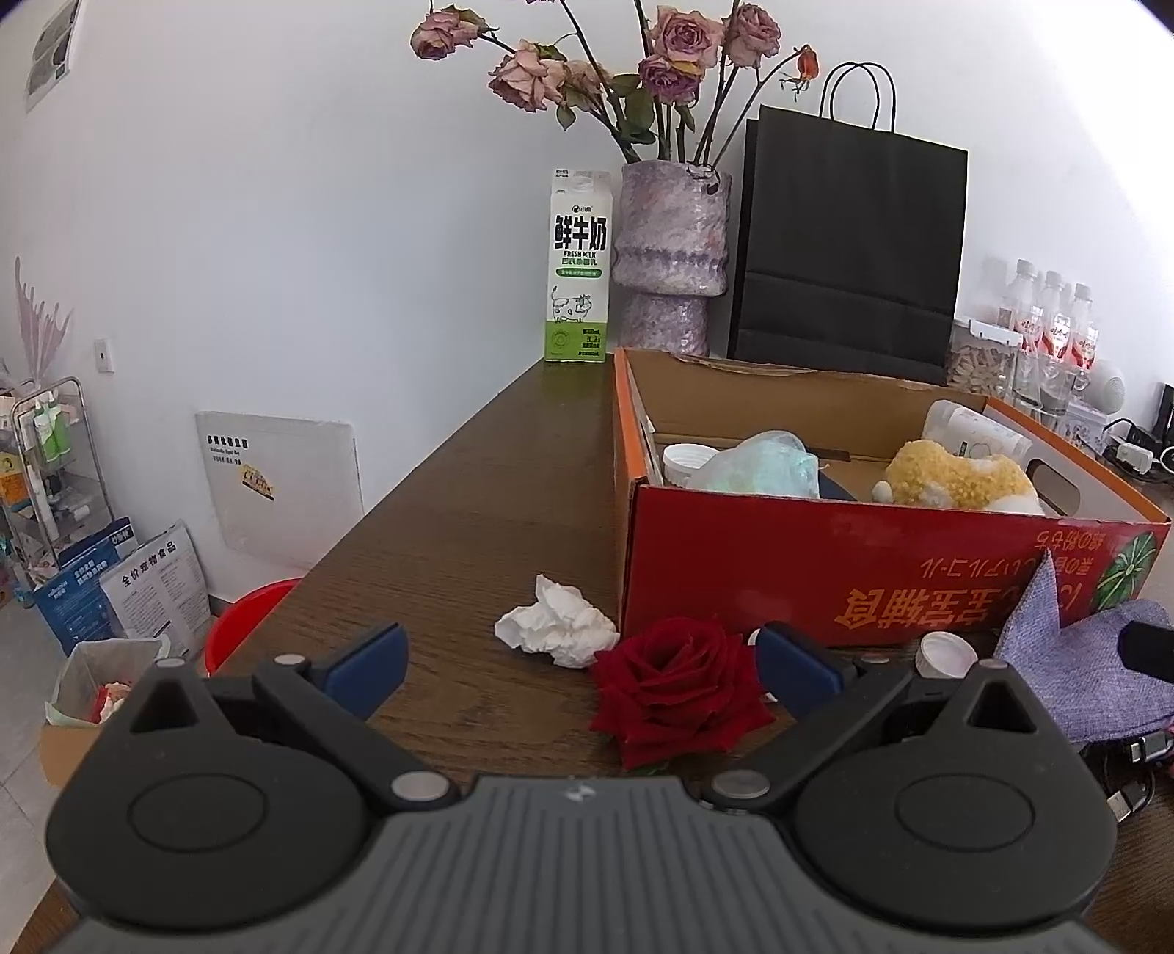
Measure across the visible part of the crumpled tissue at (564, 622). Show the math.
Real size ≈ 2.7 cm
Edge pixels: (537, 653), (586, 598)
Size in the image = √((586 − 537)² + (653 − 598)²) = 74 px
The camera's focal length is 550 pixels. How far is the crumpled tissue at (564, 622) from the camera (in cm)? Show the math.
Distance = focal length × real size ÷ size in the image = 550 × 2.7 ÷ 74 = 20.1 cm
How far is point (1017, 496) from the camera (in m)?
0.234
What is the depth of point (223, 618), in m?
0.805
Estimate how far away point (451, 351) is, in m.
0.769
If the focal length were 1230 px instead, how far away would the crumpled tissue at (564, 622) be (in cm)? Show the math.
Distance = focal length × real size ÷ size in the image = 1230 × 2.7 ÷ 74 = 44.9 cm
